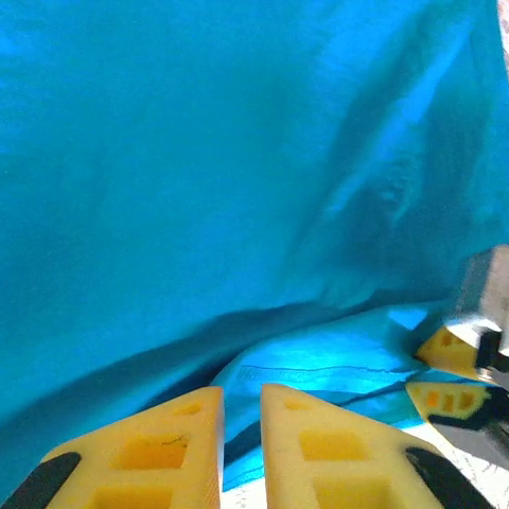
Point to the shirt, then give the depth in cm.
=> 211,159, 21.7 centimeters
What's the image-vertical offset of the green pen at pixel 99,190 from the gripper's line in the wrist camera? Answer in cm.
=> This photo doesn't show any green pen.
